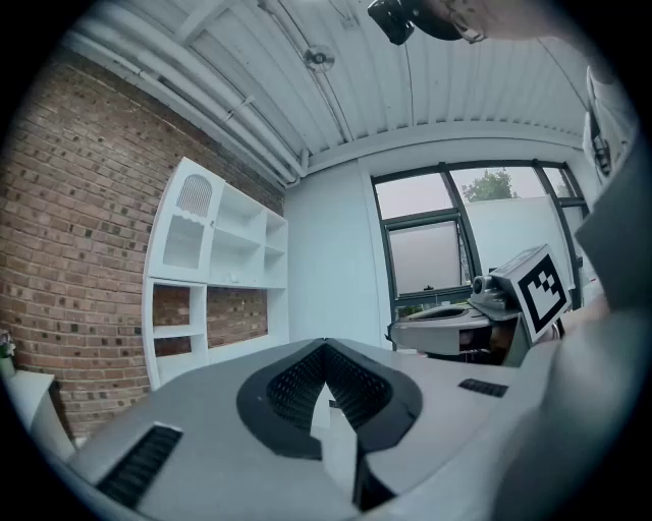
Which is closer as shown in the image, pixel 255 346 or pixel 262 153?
pixel 255 346

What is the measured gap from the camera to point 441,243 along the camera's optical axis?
1.464 meters

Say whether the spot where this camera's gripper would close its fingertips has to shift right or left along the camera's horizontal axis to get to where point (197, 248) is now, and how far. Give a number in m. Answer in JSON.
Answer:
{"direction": "left", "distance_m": 0.684}

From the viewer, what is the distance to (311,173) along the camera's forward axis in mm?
1849

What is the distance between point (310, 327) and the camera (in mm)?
1454

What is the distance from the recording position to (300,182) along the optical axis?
6.189 ft

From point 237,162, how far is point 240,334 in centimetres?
165.3

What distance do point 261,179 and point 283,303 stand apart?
4.656 feet

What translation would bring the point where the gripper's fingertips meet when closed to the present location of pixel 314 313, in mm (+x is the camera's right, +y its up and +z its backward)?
(-131, -474, -1356)

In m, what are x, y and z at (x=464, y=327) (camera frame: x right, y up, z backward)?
(0.123, -0.060, -0.104)

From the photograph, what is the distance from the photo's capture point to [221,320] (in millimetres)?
1003

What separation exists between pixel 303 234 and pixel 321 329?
1021 millimetres

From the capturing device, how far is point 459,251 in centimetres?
137.1

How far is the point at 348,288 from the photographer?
4.566 ft

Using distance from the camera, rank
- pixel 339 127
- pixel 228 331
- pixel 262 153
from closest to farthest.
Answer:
pixel 228 331
pixel 262 153
pixel 339 127

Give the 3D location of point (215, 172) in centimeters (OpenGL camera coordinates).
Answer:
(-95.6, 76.1, -104.4)

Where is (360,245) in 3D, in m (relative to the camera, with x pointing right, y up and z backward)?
(0.316, 0.142, -1.432)

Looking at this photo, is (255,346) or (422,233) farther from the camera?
(422,233)

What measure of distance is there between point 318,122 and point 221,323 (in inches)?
83.05

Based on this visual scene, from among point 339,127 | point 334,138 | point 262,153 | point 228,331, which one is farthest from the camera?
point 334,138

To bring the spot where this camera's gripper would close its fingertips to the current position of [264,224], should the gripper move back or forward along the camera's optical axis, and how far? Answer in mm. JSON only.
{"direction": "forward", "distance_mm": 1056}

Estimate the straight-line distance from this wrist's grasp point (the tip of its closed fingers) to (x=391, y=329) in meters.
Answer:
0.081

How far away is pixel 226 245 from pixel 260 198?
755mm

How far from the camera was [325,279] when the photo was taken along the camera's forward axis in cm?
149.2

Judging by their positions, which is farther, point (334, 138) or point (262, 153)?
point (334, 138)

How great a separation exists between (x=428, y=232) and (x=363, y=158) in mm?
1146

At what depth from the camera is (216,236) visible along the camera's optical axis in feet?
2.896
